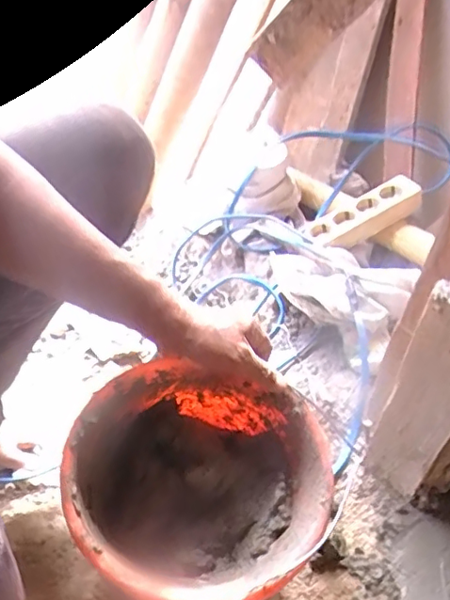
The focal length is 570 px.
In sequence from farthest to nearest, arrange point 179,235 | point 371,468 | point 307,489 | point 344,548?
point 179,235 > point 371,468 > point 344,548 > point 307,489

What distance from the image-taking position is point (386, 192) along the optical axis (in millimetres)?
948

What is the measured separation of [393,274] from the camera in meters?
0.82

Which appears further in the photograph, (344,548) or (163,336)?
(344,548)

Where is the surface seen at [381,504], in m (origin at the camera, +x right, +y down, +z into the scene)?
(0.192, 0.252, 0.686)

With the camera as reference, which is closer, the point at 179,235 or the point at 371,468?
the point at 371,468

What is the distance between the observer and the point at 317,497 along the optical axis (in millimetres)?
536

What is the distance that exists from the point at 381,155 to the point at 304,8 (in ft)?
0.85

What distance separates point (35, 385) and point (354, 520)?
0.52 metres

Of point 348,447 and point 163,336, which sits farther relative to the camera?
point 348,447

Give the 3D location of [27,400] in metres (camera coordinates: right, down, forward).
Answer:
(-0.311, 0.158, 0.869)

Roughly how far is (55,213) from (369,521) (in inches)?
19.90

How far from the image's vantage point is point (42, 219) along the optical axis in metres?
0.47

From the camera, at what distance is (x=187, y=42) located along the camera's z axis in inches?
37.10

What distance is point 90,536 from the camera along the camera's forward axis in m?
0.46

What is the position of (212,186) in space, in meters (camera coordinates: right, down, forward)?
(-0.028, -0.236, 1.226)

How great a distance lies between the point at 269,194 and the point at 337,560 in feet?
1.99

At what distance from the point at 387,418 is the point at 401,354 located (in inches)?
3.50

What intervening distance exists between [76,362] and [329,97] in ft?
2.15

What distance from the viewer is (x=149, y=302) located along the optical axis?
50.9 centimetres

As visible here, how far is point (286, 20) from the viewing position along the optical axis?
0.96 metres

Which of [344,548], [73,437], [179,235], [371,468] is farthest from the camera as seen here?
[179,235]

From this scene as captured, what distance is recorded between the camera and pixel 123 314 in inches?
20.09
